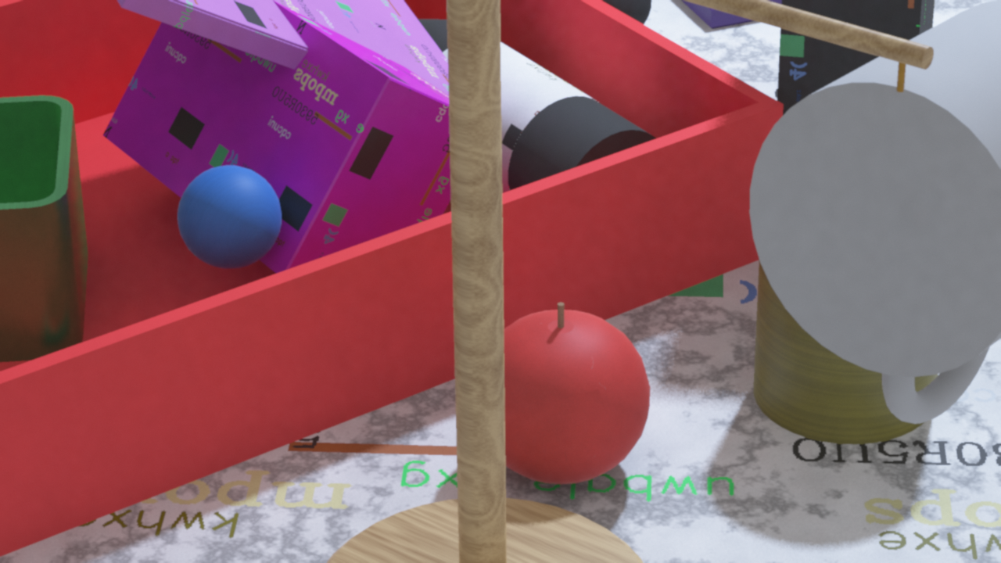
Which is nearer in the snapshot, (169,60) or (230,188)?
(230,188)

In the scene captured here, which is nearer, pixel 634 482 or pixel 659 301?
pixel 634 482

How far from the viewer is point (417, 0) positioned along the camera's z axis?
141.2cm

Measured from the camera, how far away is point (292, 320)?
1.081 m

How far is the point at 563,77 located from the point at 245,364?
12.02 inches

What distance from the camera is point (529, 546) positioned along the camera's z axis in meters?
1.024

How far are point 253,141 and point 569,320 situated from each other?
0.188 m

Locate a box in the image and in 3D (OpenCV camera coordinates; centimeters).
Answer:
[295,131], at (-8.6, -6.3, 115.9)

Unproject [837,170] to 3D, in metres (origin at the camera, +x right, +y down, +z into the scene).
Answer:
(0.099, -0.033, 0.811)

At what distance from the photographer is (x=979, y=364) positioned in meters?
0.891

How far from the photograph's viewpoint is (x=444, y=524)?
1.036 meters

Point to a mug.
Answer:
[894,214]

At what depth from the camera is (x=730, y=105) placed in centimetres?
121.4

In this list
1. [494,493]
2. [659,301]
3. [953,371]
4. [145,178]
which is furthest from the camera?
[145,178]

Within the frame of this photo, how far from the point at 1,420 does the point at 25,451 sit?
0.74 inches

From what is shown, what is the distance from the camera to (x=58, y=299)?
45.13 inches

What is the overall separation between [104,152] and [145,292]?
0.133 meters

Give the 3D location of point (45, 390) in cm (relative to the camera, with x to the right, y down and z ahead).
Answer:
(-16.9, 4.1, 102.4)

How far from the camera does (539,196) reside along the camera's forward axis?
1132 mm
